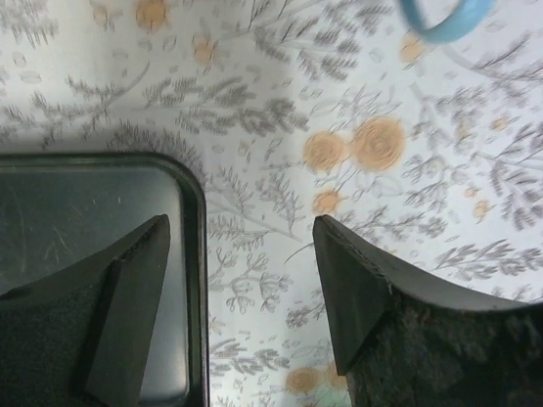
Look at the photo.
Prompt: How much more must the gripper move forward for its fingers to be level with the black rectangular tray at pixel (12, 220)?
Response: 0.059 m.

